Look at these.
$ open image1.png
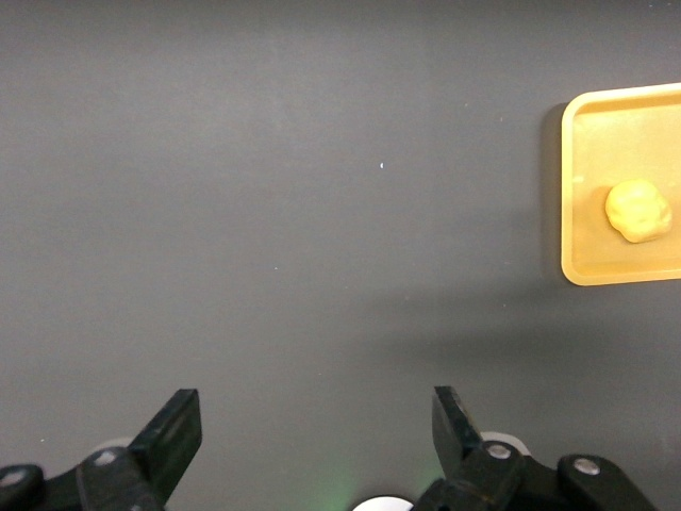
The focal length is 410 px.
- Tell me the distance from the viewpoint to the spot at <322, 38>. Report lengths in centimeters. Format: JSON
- {"value_cm": 56.6}
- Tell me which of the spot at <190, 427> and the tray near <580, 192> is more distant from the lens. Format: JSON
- {"value": "tray near <580, 192>"}
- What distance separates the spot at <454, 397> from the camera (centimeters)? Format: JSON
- {"value_cm": 13.9}
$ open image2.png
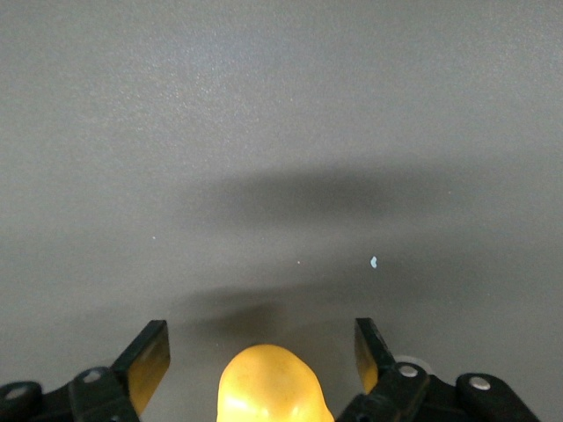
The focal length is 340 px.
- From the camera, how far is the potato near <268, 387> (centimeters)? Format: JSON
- {"value_cm": 16.5}
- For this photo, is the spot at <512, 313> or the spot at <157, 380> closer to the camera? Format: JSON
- {"value": "spot at <157, 380>"}
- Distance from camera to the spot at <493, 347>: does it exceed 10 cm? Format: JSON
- {"value": true}
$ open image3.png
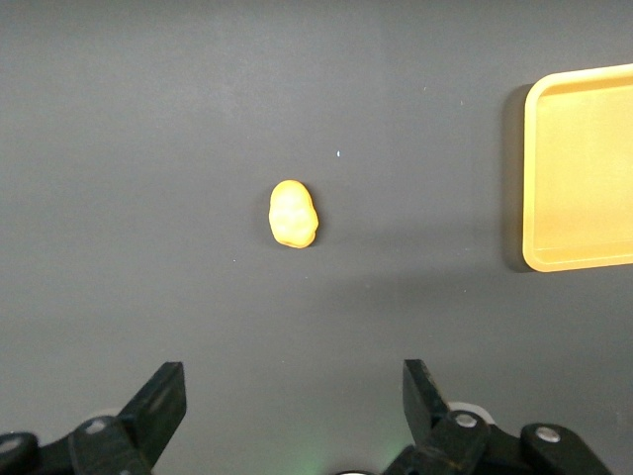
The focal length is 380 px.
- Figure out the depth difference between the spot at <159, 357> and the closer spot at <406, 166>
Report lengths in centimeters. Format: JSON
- {"value_cm": 8.2}
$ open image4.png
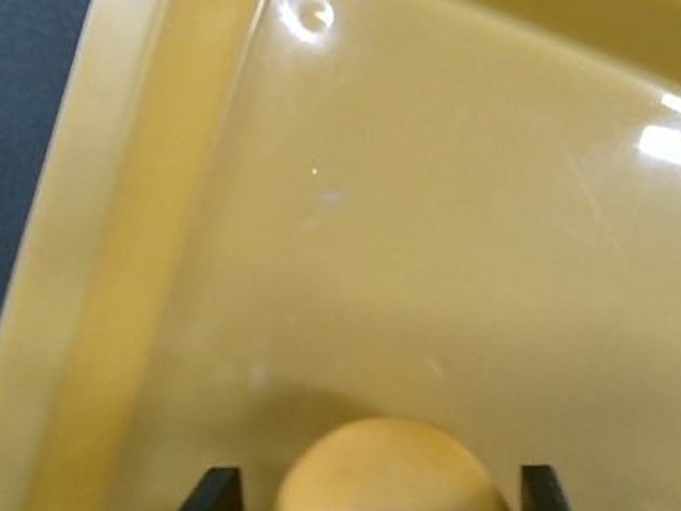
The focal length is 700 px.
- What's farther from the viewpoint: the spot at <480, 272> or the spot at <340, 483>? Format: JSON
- {"value": "spot at <480, 272>"}
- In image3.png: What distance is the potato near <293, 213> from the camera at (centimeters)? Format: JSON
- {"value_cm": 50.6}
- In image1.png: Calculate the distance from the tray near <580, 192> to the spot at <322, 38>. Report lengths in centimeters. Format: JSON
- {"value_cm": 42.3}
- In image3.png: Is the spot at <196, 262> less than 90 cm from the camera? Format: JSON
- {"value": true}
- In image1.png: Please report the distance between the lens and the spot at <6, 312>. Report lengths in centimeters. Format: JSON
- {"value_cm": 65.7}
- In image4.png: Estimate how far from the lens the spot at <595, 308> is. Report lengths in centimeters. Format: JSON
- {"value_cm": 17.6}
